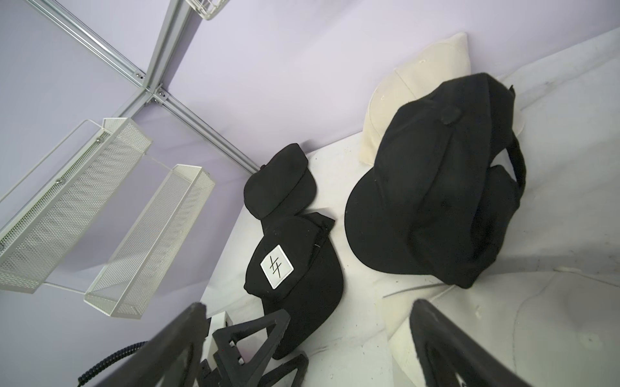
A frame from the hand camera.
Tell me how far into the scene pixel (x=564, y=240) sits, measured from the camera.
19.5 centimeters
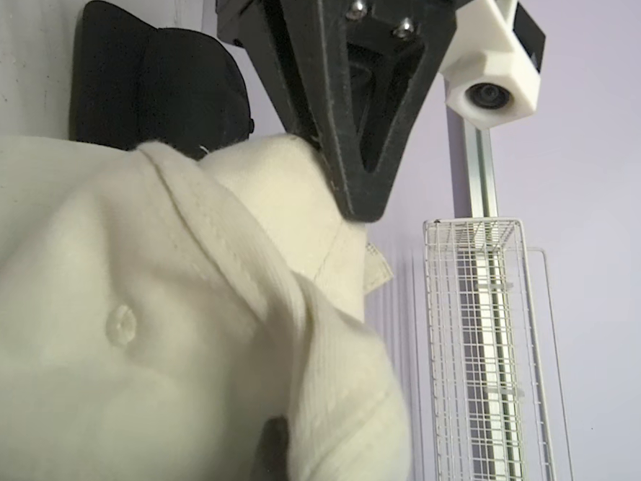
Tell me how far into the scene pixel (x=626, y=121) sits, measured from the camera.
58.1 centimeters
